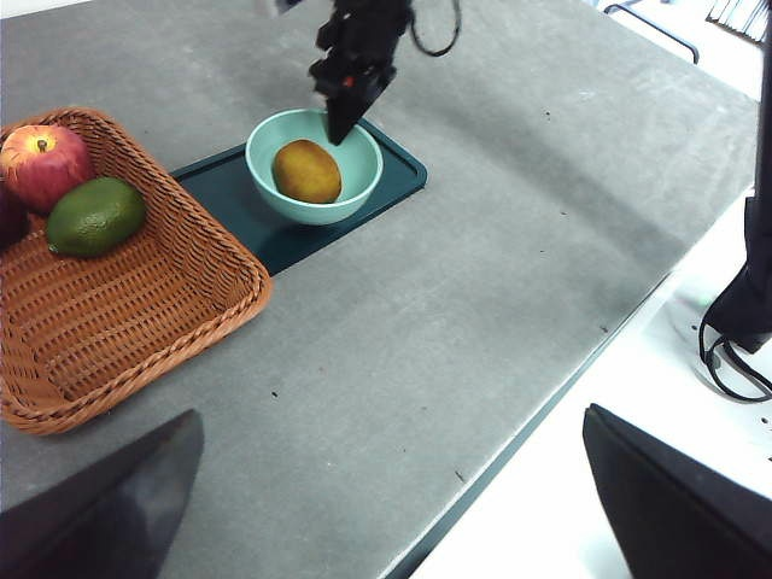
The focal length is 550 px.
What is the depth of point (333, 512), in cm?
39.1
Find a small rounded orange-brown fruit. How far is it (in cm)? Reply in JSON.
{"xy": [306, 170], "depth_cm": 52.6}
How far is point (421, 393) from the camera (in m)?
0.460
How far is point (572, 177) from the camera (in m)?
0.680
